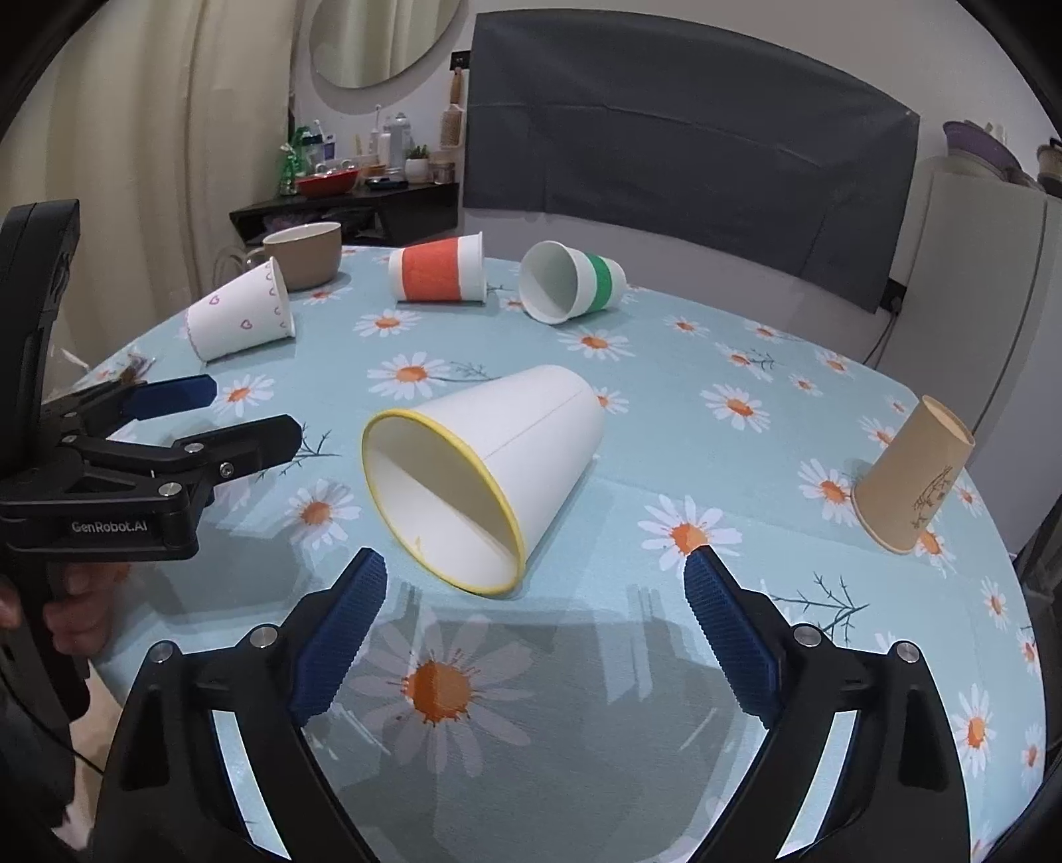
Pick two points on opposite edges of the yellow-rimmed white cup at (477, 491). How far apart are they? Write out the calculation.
Physical span ≈ 9.3 cm
Edges: (384, 519), (590, 459)
Span in pixels = sqrt((590 - 384)^2 + (519 - 459)^2) = 215 px
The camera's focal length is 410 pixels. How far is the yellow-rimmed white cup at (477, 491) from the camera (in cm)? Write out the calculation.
Depth = focal length * physical span / span in pixels = 410 * 9.3 / 215 = 17.7 cm
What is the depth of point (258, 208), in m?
0.832
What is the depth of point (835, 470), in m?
0.236
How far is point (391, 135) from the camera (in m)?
0.865
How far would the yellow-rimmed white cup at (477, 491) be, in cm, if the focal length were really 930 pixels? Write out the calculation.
Depth = focal length * physical span / span in pixels = 930 * 9.3 / 215 = 40.2 cm
